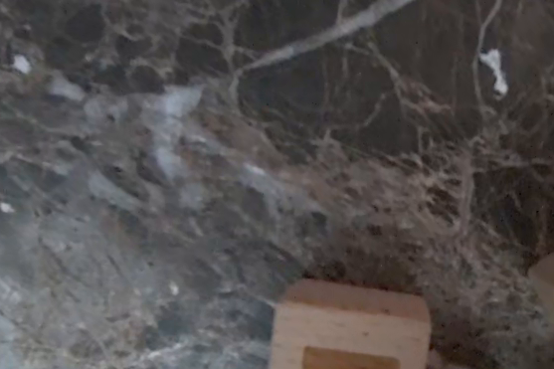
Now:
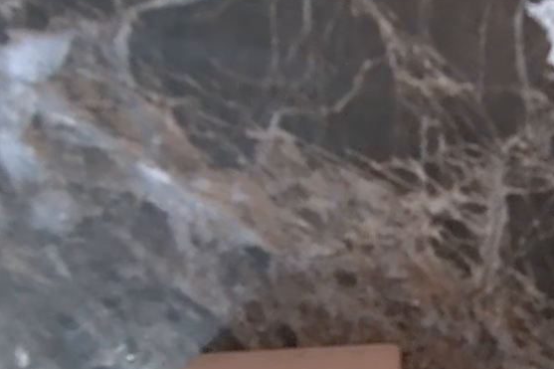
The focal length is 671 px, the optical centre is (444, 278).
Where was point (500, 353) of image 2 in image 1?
[474, 274]
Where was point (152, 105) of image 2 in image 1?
[252, 127]
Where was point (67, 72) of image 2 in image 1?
[200, 109]
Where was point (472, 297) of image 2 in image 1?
[455, 239]
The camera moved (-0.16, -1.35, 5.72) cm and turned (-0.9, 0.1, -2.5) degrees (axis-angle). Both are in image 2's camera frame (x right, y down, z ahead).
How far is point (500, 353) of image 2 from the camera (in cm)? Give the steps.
Same point in image 1: (474, 274)
Lens distortion: small
Corrected for the turn = (474, 274) rotated by (0.9, -0.1, 2.5) degrees = (473, 265)
Disparity in y = 265 − 353 = -88 px
Pixels from centre = 265 − 278 = -13 px
Depth = (focal length × move down − pixels from centre × move ahead) / disparity = (671 × (-1.35) − (-13) × 5.72) / (-88) = (-905.85 − (-74.36)) / (-88) = -831.49 / (-88) = 9.4 cm
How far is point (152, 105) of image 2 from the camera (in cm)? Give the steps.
Same point in image 1: (252, 127)
Lens distortion: small, but non-square pixels can throw off triangulation
Estimated depth ≈ 9.2 cm
